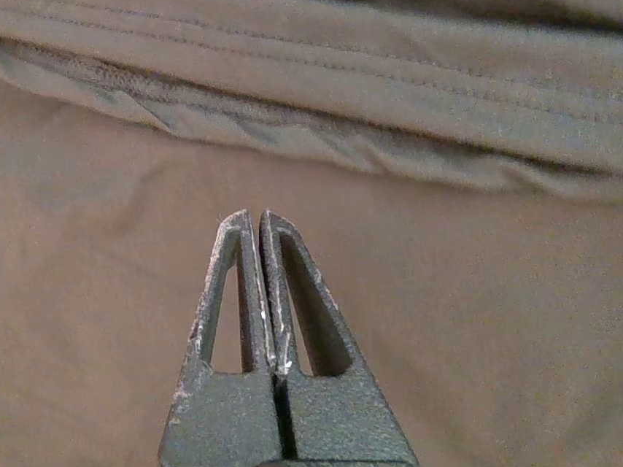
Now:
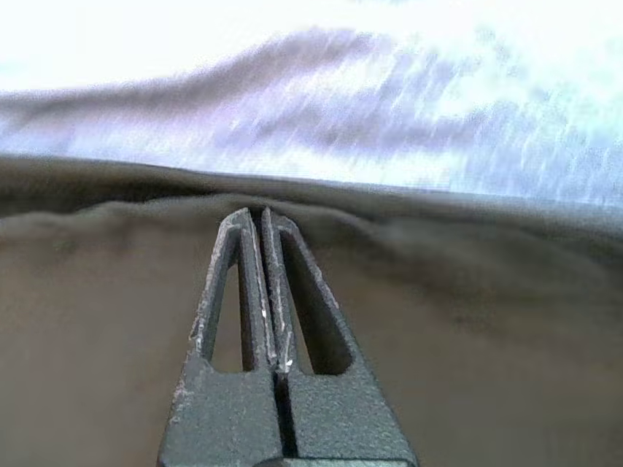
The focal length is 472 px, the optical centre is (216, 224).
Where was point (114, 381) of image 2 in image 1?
[183, 108]
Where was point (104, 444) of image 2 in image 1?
[173, 160]
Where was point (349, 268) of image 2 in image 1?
[409, 1]
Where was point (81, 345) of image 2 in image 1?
[154, 79]
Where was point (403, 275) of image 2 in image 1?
[461, 6]
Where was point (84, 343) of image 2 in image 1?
[157, 77]
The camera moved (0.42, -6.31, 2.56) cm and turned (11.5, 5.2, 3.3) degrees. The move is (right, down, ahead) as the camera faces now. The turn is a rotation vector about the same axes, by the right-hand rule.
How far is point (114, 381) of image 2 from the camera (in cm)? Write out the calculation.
In image 1: (183, 108)
Lens distortion: small
With the camera's turn undone = (183, 108) rotated by (-11.5, -5.2, -3.3) degrees = (137, 208)
Disparity in y = 208 - 381 = -173 px
Pixels from centre = 208 - 224 = -16 px
Depth = (focal length · move down - pixels from centre · move ahead) / disparity = (472 · (-6.31) - (-16) · 2.56) / (-173) = (-2978.32 - (-40.96)) / (-173) = -2937.36 / (-173) = 17.0 cm
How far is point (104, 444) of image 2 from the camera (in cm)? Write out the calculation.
In image 1: (173, 160)
Lens distortion: small
With the camera's turn undone = (173, 160) rotated by (-11.5, -5.2, -3.3) degrees = (129, 259)
Disparity in y = 259 - 444 = -185 px
Pixels from centre = 259 - 224 = 35 px
Depth = (focal length · move down - pixels from centre · move ahead) / disparity = (472 · (-6.31) - 35 · 2.56) / (-185) = (-2978.32 - 89.6) / (-185) = -3067.92 / (-185) = 16.6 cm
